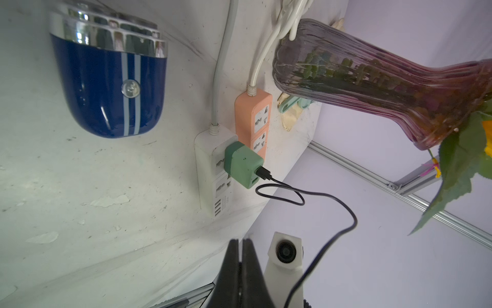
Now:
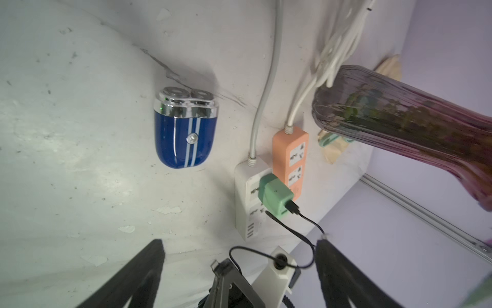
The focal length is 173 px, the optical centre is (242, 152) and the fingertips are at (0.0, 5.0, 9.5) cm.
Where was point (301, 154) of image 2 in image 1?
[265, 119]
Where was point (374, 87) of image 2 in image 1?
[331, 42]
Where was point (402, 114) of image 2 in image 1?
[357, 68]
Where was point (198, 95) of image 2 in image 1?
[132, 18]
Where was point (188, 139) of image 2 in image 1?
[123, 90]
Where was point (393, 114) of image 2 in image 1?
[349, 69]
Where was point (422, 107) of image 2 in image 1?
[374, 59]
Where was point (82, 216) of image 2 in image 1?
out of view
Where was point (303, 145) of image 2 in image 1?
[267, 109]
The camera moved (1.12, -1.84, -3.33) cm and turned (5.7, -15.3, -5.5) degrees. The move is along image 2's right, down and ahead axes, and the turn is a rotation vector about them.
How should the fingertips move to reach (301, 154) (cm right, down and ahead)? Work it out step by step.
Same point in image 1: (265, 119)
Lens distortion: small
With the camera's turn undone = (265, 119) rotated by (-5.7, 15.3, 5.5) degrees = (317, 140)
Parallax in x = 317 - 301 = 16 px
Pixels from centre = 317 - 242 = 75 px
Depth = (focal length × move right - pixels from centre × move ahead) / parallax = (173 × 1.12 - 75 × (-3.33)) / 16 = (193.76 - (-249.75)) / 16 = 443.51 / 16 = 27.7 cm
Right of the camera = (x - centre x) × depth / focal length = (301 - 242) × 27.7 / 173 = 9.4 cm
Down from the camera = (y - centre y) × depth / focal length = (154 - 152) × 27.7 / 173 = 0.3 cm
Offset = (right, down, depth) - fingertips = (9.4, 0.3, 27.7) - (0.0, 5.0, 9.5) = (9.4, -4.7, 18.2) cm
If I closed now, would that point be between the fingertips? no
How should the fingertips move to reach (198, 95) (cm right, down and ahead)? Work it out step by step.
Same point in image 1: (132, 18)
Lens distortion: small
With the camera's turn undone = (132, 18) rotated by (-5.7, 15.3, 5.5) degrees = (203, 50)
Parallax in y = 50 - 95 = -45 px
Pixels from centre = 50 - 152 = -102 px
Depth = (focal length × move down - pixels from centre × move ahead) / parallax = (173 × (-1.84) - (-102) × (-3.33)) / (-45) = (-318.32 - 339.66) / (-45) = -657.98 / (-45) = 14.6 cm
Right of the camera ≈ -3.7 cm
Down from the camera ≈ -4.5 cm
Offset = (right, down, depth) - fingertips = (-3.7, -4.5, 14.6) - (0.0, 5.0, 9.5) = (-3.7, -9.5, 5.1) cm
If I closed now, would that point be between the fingertips? no
